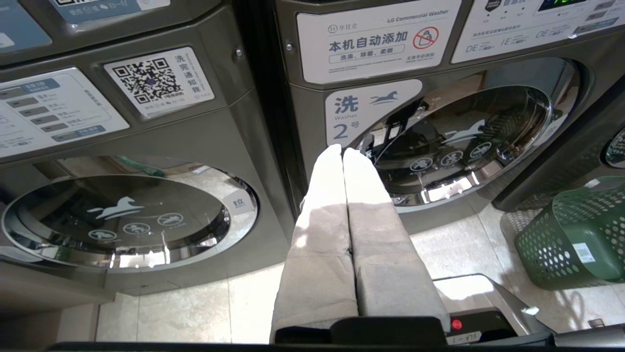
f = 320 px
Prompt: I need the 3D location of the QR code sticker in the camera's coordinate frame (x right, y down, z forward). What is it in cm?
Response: (-19.7, -12.2, 37.5)

